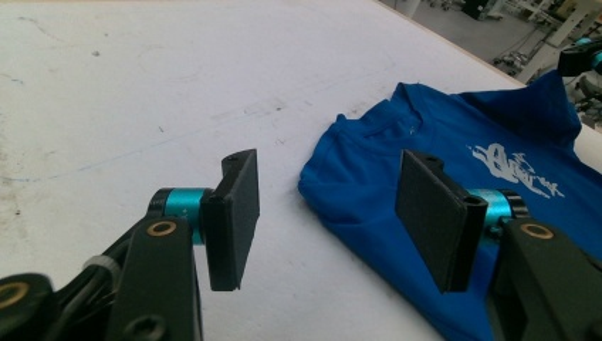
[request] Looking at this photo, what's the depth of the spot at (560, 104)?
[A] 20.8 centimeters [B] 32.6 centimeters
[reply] B
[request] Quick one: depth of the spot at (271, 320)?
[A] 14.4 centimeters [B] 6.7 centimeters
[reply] A
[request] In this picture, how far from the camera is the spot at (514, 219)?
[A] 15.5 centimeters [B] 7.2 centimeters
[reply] B
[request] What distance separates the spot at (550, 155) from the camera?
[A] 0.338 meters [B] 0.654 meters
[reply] A
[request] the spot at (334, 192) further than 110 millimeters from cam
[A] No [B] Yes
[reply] B
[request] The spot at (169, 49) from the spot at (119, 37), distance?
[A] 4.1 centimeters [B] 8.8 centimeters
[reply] A
